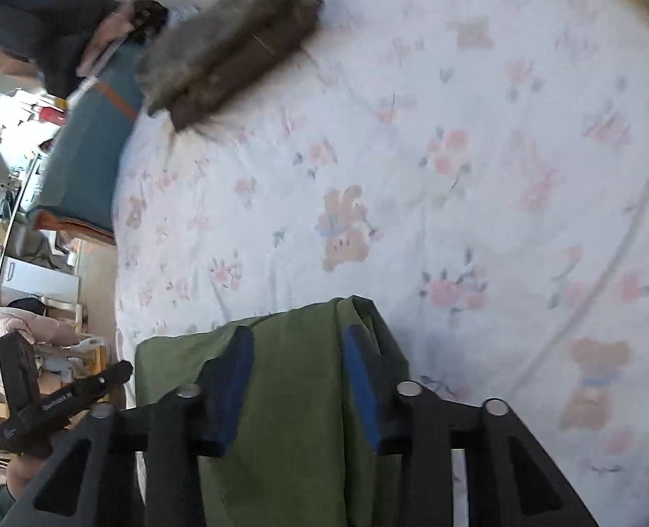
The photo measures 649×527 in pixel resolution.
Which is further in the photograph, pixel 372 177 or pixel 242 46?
pixel 242 46

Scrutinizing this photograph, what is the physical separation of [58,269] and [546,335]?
3.103m

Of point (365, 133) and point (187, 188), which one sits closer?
point (365, 133)

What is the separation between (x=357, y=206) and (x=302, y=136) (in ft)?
0.345

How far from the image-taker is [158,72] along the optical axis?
309 mm

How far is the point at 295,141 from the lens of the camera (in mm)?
275

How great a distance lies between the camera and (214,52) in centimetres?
29.4

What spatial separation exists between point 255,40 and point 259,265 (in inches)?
11.25

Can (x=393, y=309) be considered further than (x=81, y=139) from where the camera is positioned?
No

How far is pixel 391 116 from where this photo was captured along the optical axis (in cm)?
21.9

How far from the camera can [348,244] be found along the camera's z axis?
21.7 centimetres

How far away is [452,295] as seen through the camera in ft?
0.548

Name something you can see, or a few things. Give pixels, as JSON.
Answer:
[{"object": "pants", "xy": [302, 444]}]

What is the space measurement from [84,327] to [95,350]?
2.333ft

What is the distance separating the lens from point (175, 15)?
30.52 inches

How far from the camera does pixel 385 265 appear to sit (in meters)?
0.197

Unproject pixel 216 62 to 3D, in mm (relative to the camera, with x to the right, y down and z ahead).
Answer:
(-134, -260, 305)

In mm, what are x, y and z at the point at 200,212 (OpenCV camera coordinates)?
(-147, -60, 331)
